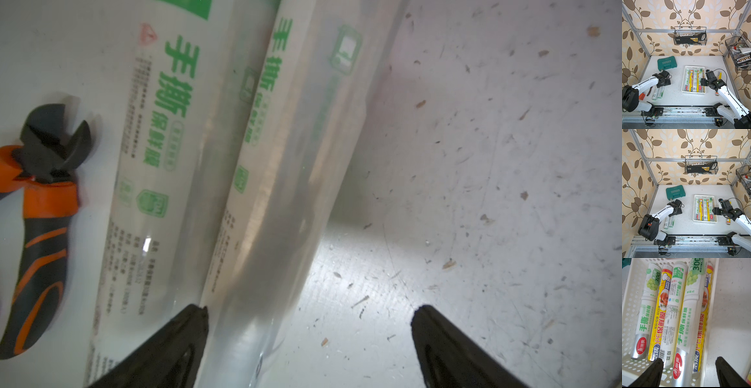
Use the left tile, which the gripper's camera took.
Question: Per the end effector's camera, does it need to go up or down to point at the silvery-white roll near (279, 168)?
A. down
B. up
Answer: B

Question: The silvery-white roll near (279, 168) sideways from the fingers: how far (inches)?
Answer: 0.5 in left

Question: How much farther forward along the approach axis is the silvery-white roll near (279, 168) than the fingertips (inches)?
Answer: 0.6 in

